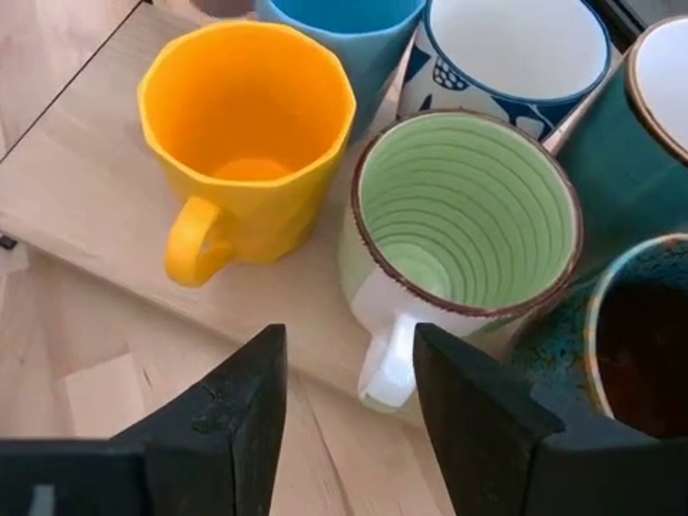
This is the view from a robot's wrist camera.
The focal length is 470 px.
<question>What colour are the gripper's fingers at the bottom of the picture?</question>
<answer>Black</answer>
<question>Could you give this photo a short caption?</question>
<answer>A robot gripper approaches a cluster of mugs on light wood.</answer>
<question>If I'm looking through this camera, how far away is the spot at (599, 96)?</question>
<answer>21.7 cm</answer>
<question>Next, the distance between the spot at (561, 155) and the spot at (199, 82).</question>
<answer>18.1 cm</answer>
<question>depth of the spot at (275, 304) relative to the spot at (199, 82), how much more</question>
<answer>4.6 cm</answer>
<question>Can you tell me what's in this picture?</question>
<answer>Several colourful mugs stand close together on a pale wooden surface, with two black gripper fingers reaching in from the bottom.</answer>
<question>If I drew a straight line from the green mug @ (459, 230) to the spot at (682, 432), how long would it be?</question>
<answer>13.2 cm</answer>
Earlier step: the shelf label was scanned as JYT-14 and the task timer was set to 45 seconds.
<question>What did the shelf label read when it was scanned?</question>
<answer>JYT-14</answer>
